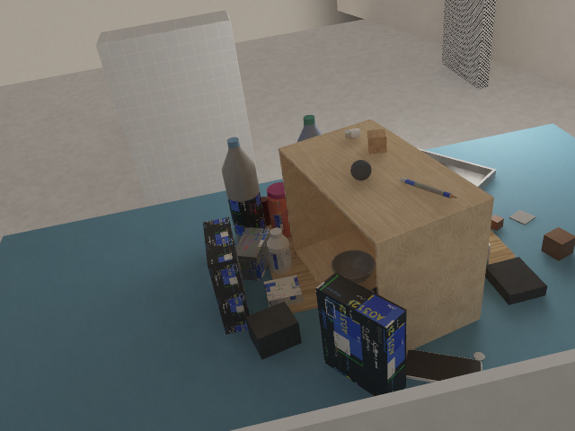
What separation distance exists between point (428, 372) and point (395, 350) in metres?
0.151

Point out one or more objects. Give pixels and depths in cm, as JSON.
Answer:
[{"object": "jar", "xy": [278, 207], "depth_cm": 143.3}, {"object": "box", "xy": [273, 329], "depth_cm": 112.7}, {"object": "tile", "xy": [522, 217], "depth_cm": 143.7}, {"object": "phone", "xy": [437, 366], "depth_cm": 107.0}]

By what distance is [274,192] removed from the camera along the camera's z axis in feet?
4.671

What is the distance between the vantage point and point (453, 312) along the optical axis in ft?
3.666

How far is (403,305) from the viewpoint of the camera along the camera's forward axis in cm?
103.8

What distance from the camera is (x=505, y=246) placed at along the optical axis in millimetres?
1355

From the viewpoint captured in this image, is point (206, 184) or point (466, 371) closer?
point (466, 371)

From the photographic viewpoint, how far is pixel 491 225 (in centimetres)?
141.6

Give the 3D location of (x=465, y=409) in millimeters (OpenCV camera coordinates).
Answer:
(251, 272, 759)

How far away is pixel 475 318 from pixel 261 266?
0.518m

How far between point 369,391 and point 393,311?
21.2 cm

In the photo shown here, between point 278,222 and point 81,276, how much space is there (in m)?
0.561

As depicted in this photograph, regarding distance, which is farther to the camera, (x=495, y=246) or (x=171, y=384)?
(x=495, y=246)

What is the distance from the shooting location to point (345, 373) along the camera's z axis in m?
1.078

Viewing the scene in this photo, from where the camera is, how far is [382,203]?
3.360 ft

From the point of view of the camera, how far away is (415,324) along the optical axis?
1083 mm

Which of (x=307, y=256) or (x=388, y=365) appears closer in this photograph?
(x=388, y=365)

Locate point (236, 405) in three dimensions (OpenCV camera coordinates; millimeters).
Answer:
(-101, 377, 1060)
